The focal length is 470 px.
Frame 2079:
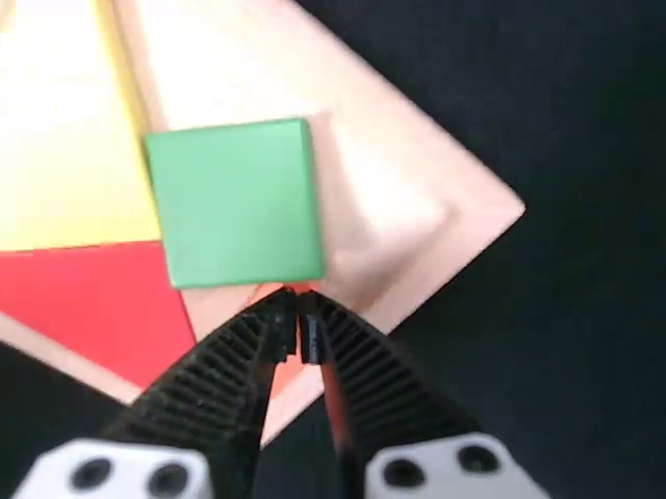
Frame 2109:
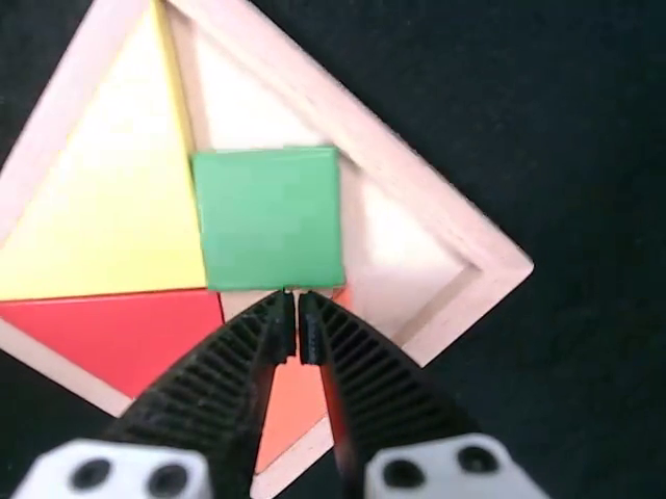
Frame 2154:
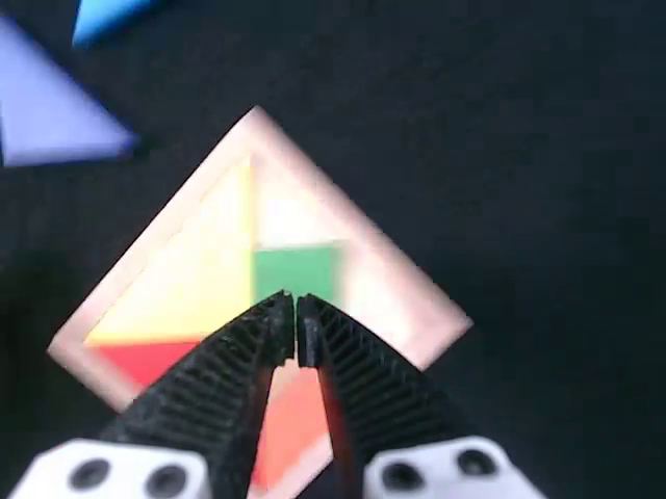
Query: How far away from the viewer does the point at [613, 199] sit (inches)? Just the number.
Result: 7.4
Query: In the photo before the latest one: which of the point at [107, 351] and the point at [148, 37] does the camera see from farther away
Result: point at [107, 351]
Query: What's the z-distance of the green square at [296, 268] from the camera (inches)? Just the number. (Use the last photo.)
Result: 7.5
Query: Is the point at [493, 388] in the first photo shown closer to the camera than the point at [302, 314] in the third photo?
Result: no
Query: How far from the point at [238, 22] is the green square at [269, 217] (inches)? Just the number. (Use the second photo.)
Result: 1.9
